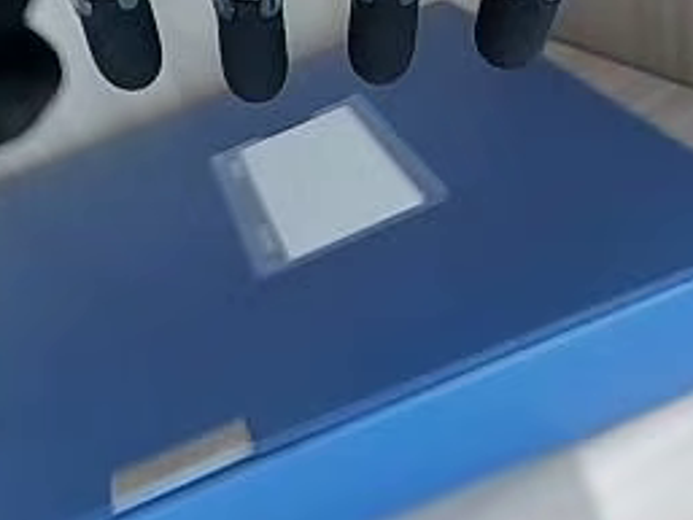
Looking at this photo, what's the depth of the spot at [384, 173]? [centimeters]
roughly 28.5 centimeters
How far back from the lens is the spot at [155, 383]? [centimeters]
roughly 22.8 centimeters
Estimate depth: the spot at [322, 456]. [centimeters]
roughly 20.4 centimeters
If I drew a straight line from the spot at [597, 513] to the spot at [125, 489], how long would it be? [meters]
roughly 0.115 meters
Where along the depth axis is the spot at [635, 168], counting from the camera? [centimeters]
roughly 25.0 centimeters
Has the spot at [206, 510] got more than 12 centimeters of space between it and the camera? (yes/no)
yes
